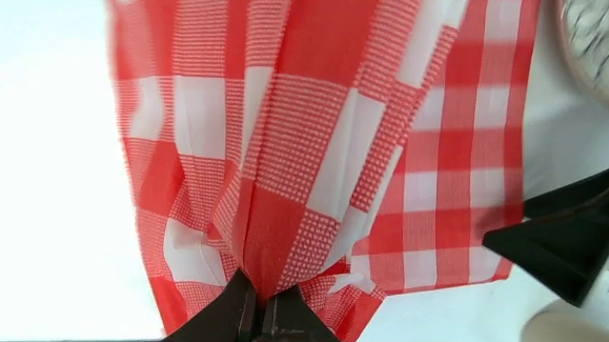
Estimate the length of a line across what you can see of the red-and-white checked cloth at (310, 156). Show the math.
True size ~ 30.4 cm
Endpoints: (126, 156), (520, 156)
Size in pixels = 520 - 126 = 394 px
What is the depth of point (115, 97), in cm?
26.0
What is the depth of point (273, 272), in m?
0.12
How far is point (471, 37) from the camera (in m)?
0.30
